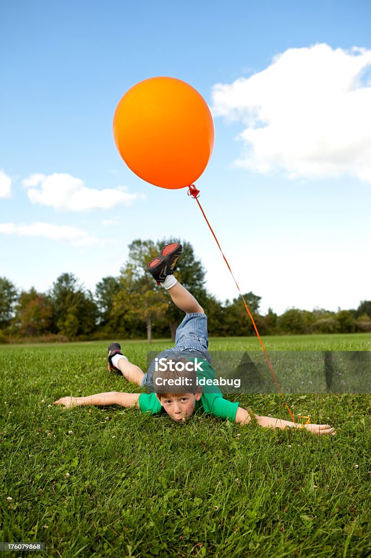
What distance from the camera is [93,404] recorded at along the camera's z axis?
391 cm

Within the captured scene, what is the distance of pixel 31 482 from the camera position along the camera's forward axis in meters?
2.57

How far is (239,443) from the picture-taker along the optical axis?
3117 millimetres

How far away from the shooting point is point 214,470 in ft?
8.87

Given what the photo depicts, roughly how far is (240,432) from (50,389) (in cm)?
213

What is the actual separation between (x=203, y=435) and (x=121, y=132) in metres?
2.80

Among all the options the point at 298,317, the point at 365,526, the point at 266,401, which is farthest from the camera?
the point at 298,317

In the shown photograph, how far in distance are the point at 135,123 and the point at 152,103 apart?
233 millimetres

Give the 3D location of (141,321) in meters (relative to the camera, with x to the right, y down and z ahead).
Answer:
(-3.88, 3.74, 36.41)

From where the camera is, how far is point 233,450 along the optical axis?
305cm

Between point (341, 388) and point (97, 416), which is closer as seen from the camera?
point (97, 416)

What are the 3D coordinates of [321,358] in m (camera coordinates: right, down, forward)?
(1.90, 1.11, 5.78)

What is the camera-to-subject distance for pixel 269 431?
337 centimetres

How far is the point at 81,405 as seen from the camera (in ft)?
12.8

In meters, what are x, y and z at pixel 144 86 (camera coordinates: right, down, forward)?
(-0.38, -1.80, 3.90)

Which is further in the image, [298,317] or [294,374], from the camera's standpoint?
[298,317]

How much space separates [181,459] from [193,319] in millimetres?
1929

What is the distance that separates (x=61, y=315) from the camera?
43875mm

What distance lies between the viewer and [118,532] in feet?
7.00

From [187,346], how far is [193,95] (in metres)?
2.51

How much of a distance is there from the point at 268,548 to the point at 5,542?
1.29 meters

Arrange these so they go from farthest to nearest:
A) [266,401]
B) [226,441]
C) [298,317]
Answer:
[298,317], [266,401], [226,441]
